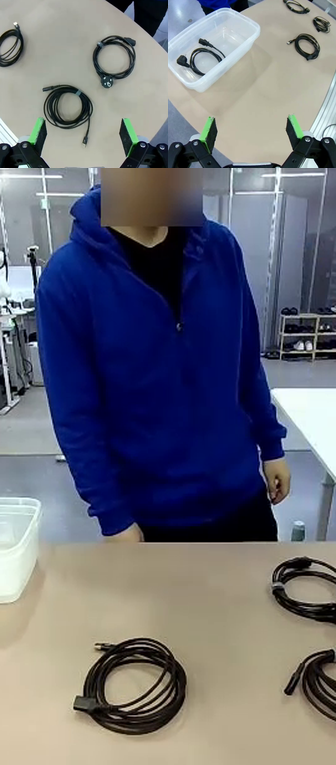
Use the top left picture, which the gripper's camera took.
* **the plug coil near (115, 60) distance to camera:** 16.9 inches.
* **estimated depth of the white-tipped coil near (67, 106):** 16.1 inches.
* **camera-to-point (52, 90) distance:** 16.2 inches.
* **depth to point (123, 100):** 16.3 inches.
* **further back: point (166, 17) or point (21, 40):** Point (166, 17).
* **measured depth of point (119, 100):** 16.3 inches.
